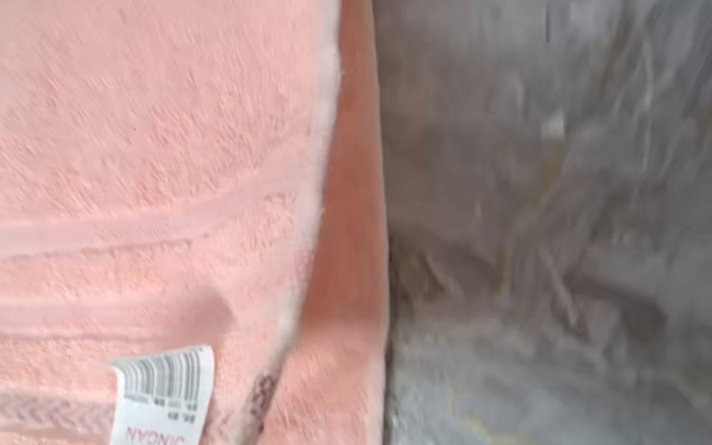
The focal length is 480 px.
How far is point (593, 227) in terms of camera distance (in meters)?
0.161

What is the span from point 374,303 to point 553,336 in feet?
0.176

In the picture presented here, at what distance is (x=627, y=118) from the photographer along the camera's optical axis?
161 mm

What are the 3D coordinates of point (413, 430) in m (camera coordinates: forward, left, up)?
(0.171, -0.018, -0.067)

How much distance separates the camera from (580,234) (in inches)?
6.37

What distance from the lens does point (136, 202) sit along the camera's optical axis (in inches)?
6.58

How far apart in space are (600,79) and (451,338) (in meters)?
0.083

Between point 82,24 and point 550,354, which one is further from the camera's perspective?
point 82,24

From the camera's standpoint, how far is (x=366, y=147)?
0.180m

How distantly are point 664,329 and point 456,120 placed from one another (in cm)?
8.0

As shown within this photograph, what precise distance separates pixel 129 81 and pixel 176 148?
1.37 inches

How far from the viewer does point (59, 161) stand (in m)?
0.177

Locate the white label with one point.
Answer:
[160,425]

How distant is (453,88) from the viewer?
6.92 inches

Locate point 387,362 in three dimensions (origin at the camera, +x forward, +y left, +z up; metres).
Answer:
(0.175, -0.009, -0.047)

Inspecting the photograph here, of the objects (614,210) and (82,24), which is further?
(82,24)

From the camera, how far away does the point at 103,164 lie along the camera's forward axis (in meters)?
0.172
